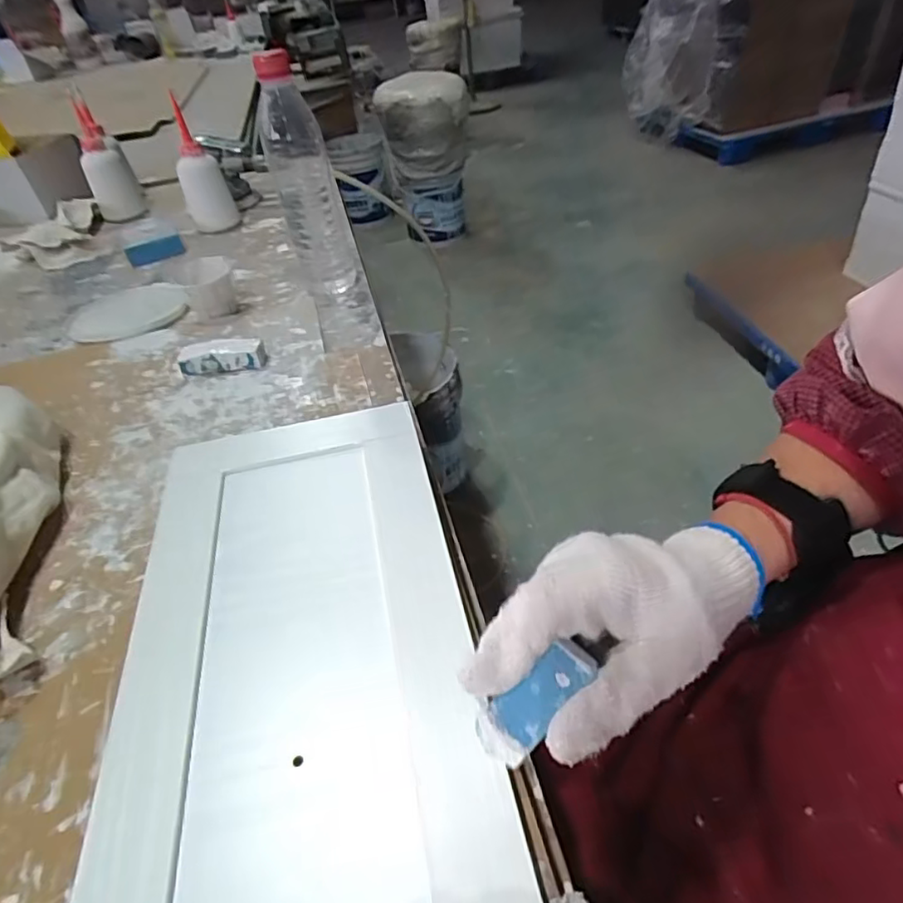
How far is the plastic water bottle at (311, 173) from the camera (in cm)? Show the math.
Opposite edges: (262, 50), (342, 297)
Physical size ≈ 25.7 cm
Size in pixels = √((342 − 262)² + (297 − 50)²) = 260 px
Focal length ≈ 590 px
Distance = focal length × physical size ÷ size in pixels = 590 × 25.7 ÷ 260 = 58.3 cm
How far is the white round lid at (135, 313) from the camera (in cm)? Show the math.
Opposite edges: (68, 330), (188, 298)
Physical size ≈ 13.5 cm
Size in pixels = √((188 − 68)² + (330 − 298)²) = 124 px
Distance = focal length × physical size ÷ size in pixels = 590 × 13.5 ÷ 124 = 64.2 cm
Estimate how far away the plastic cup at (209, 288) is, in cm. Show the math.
Opposite edges: (200, 257), (218, 318)
Physical size ≈ 6.6 cm
Size in pixels = √((218 − 200)² + (318 − 257)²) = 64 px
Distance = focal length × physical size ÷ size in pixels = 590 × 6.6 ÷ 64 = 60.8 cm
